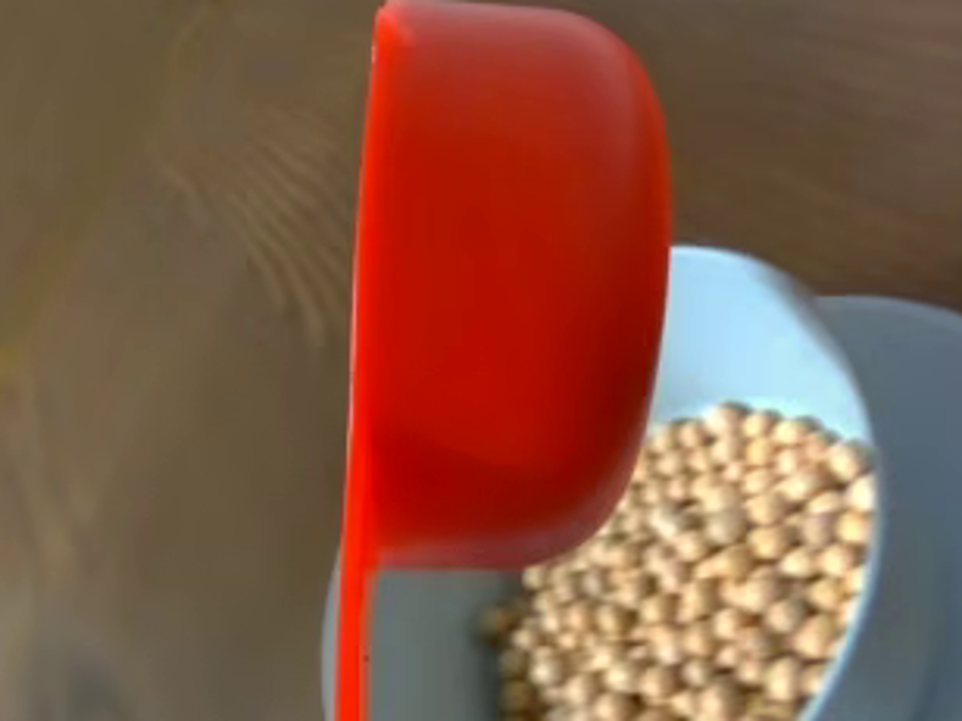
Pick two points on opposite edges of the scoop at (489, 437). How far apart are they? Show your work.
True size ~ 2.9 cm
Opposite edges: (350, 426), (634, 449)
Size in the image = sqrt((634 - 350)**2 + (449 - 426)**2) = 285 px
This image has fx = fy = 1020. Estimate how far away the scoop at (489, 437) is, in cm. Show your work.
Distance = focal length * true size / size in the image = 1020 * 2.9 / 285 = 10.4 cm
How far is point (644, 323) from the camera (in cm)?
9.9
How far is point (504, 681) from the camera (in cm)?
22.4
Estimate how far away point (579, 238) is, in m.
0.095
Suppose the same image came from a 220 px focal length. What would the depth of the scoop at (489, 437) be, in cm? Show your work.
Distance = focal length * true size / size in the image = 220 * 2.9 / 285 = 2.2 cm
